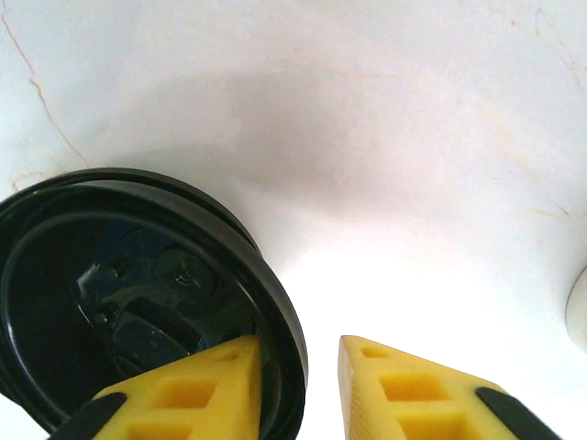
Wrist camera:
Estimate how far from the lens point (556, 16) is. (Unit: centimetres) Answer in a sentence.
Its depth is about 11.1 cm.
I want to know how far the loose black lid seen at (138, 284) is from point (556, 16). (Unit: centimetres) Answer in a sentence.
The distance is about 15.1 cm.
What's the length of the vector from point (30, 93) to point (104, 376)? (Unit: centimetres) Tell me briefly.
Estimated: 9.2 cm.
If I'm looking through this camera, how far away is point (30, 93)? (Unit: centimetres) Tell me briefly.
Maybe 10.9 cm.
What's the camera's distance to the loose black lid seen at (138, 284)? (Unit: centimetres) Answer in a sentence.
That's 10.6 cm.
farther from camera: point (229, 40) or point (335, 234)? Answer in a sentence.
Point (335, 234) is further away.
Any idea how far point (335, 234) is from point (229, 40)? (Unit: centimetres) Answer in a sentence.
The distance is about 7.1 cm.
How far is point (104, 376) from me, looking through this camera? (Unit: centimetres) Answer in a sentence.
The depth is 11.7 cm.
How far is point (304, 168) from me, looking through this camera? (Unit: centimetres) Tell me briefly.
12.1 cm or so.
